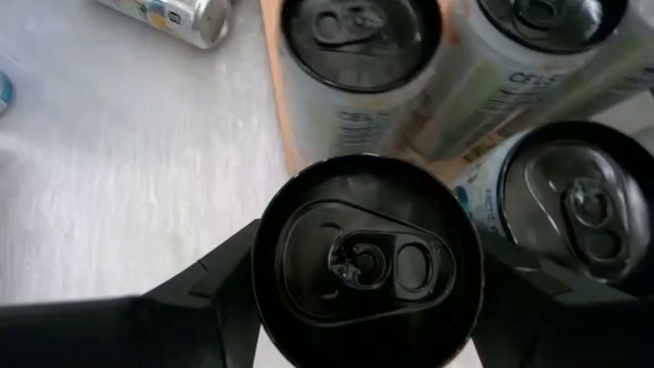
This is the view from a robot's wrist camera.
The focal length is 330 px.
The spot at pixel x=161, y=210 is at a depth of 11.3 inches.
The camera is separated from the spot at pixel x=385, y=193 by 3.3 inches.
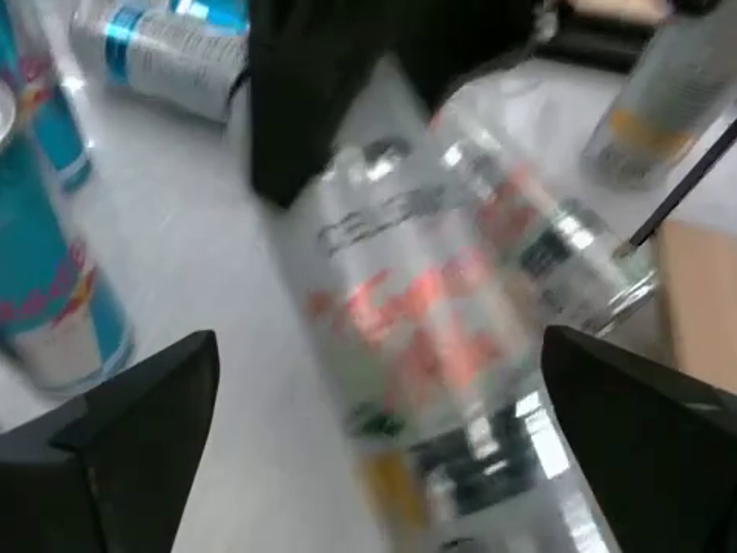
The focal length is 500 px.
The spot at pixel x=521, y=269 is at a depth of 9.7 inches.
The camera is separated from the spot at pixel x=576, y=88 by 16.3 inches.
